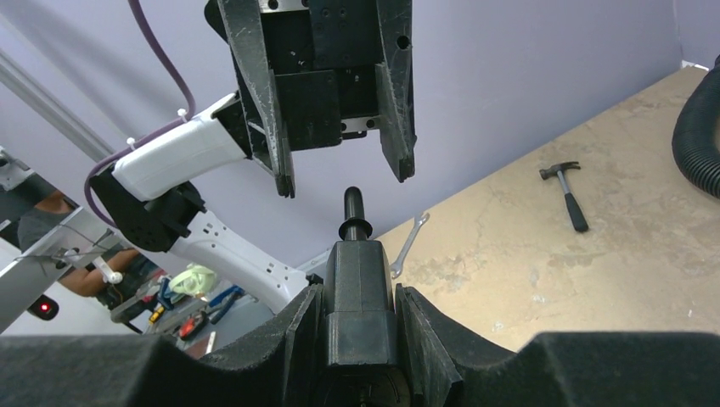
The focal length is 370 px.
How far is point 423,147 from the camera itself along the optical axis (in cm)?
77.3

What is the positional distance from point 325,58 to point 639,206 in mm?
530

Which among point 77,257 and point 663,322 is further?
point 77,257

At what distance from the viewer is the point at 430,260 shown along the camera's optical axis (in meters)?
0.697

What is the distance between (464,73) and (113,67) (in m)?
0.649

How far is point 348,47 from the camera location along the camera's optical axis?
0.222 meters

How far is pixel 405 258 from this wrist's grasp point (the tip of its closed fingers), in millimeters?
603

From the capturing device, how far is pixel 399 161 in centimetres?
18.4

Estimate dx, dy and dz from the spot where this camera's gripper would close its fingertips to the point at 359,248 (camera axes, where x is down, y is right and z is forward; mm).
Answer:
(-22, 0, -19)

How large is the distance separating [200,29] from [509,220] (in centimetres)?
63.6

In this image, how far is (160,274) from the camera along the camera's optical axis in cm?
159.4

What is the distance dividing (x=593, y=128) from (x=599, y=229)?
26.4 centimetres

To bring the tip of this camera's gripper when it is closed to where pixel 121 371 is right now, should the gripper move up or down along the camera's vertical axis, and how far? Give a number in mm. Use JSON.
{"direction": "up", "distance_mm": 22}

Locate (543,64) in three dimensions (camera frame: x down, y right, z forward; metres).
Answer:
(-0.272, 0.337, 0.694)

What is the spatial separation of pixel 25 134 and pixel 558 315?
106.3 centimetres

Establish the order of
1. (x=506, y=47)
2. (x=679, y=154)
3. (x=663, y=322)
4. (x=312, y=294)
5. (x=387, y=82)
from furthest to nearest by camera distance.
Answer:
(x=506, y=47) → (x=679, y=154) → (x=663, y=322) → (x=387, y=82) → (x=312, y=294)

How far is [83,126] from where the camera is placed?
70.9cm

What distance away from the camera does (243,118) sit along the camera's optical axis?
349mm

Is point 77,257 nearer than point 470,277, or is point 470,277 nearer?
point 470,277

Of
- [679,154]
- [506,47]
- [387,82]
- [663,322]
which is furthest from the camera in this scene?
[506,47]

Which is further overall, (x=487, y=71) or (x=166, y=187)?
(x=487, y=71)

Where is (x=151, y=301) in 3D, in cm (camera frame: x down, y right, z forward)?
(40.5, -92.9, 158.0)

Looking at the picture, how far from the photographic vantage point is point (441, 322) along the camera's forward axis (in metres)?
0.099

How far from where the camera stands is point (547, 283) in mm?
526

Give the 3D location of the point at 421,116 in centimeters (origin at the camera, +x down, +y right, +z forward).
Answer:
(-18.2, 11.0, 73.6)

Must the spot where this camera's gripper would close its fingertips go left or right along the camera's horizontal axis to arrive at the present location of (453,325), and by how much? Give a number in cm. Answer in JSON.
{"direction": "right", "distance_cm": 2.5}

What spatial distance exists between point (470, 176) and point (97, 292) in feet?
5.881
